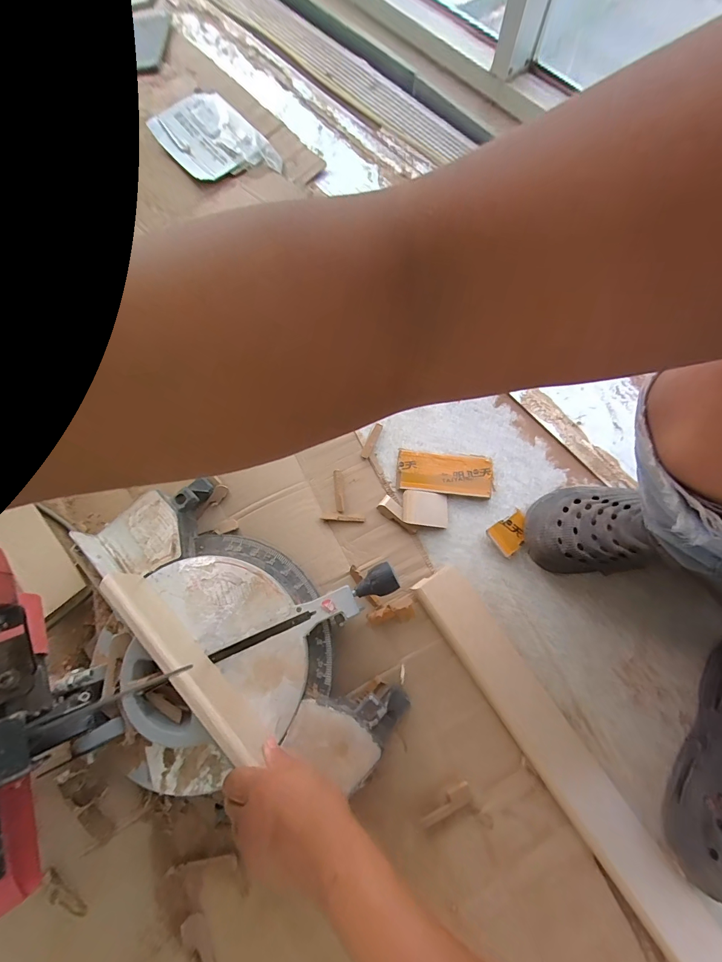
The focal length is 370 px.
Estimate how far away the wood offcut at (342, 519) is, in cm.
57.2
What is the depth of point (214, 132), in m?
0.733
